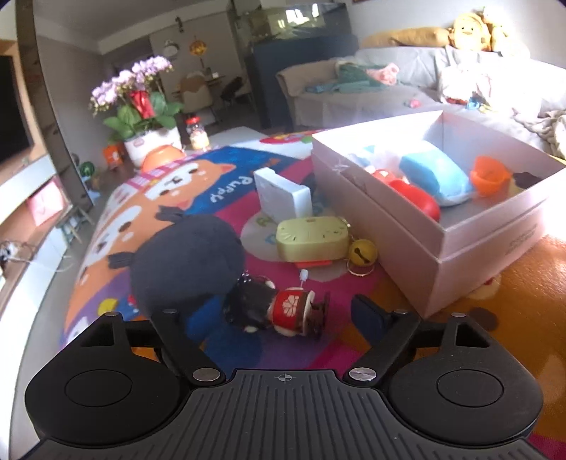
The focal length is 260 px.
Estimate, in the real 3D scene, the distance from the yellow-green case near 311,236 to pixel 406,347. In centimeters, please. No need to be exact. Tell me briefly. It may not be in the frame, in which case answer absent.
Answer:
That's roughly 13 centimetres.
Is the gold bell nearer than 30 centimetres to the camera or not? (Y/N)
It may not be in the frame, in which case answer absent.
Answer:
Y
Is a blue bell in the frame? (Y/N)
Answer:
N
